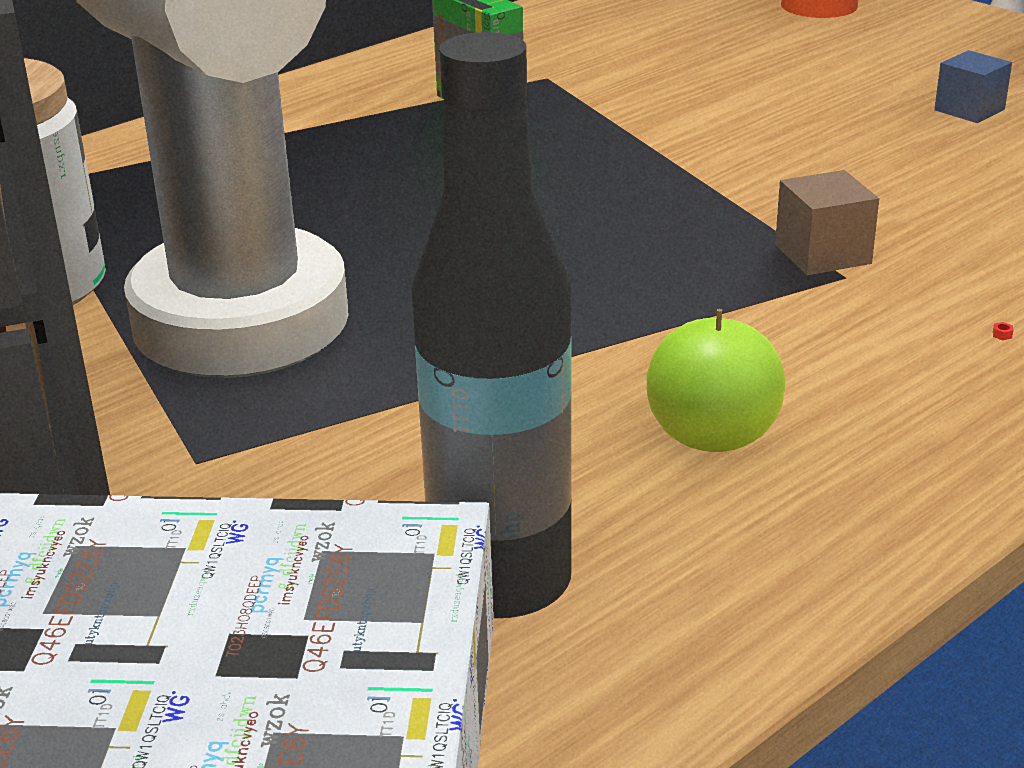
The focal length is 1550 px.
The bottle at column 496, row 331 has a depth from the camera of 0.56 m.
Between the surface at column 997, row 106 and the surface at column 440, row 615, the one lying at greater depth is the surface at column 997, row 106.
The block at column 826, row 222 sits 0.86 m from the camera.
The z-distance from the camera to the cube at column 972, row 86 is 1.04 m.
The estimated depth of the nut at column 1002, row 331 from the camera is 0.81 m.
